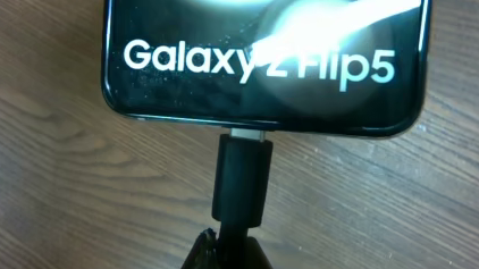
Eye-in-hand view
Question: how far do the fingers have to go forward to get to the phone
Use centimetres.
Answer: 0.6 centimeters

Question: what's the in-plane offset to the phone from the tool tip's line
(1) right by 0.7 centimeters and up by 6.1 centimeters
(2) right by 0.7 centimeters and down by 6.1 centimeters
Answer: 1

